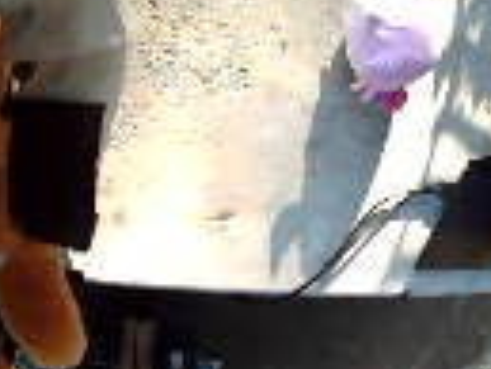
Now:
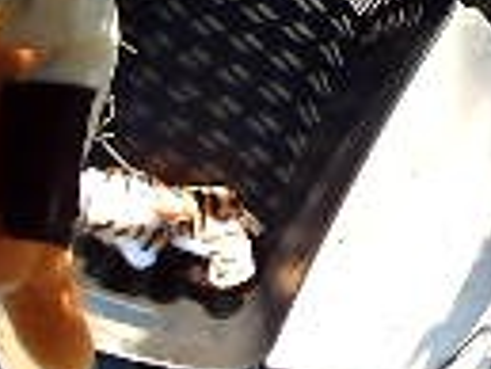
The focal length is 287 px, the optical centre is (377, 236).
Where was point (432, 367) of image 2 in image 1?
[310, 269]
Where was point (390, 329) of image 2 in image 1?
[214, 215]
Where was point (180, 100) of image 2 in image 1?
out of view
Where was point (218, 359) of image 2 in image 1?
out of view
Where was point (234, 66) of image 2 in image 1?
out of view
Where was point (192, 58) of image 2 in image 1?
out of view
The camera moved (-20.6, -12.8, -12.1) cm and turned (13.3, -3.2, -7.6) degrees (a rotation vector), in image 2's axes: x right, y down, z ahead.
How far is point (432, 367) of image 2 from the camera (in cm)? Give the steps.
Match in image 1: (310, 269)
Lens distortion: too large to triangulate
Depth by eye ≈ 56.4 cm
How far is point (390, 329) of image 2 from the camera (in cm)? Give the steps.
Match in image 1: (214, 215)
Lens distortion: too large to triangulate
Depth by eye ≈ 46.3 cm
